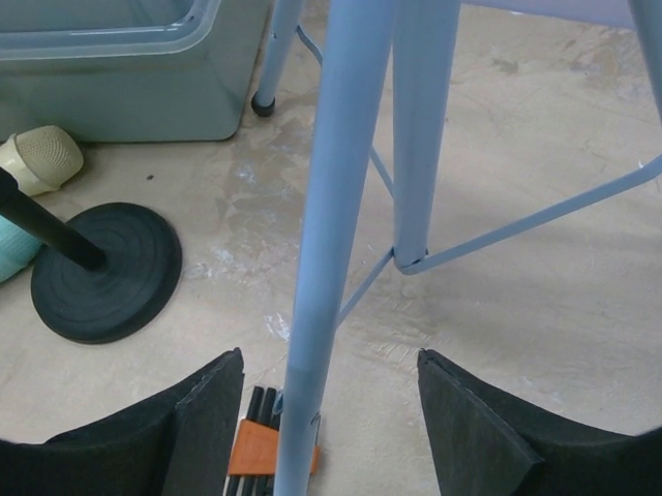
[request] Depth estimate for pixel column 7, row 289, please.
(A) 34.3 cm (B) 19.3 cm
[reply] (A) 34.3 cm
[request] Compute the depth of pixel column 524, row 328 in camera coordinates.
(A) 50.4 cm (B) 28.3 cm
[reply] (B) 28.3 cm
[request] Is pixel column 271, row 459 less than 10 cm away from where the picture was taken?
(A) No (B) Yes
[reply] (A) No
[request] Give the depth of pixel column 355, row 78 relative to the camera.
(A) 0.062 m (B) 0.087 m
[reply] (B) 0.087 m
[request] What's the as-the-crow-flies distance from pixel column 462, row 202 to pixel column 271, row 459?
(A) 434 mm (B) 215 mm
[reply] (B) 215 mm
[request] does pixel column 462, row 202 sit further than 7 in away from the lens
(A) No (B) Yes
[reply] (B) Yes
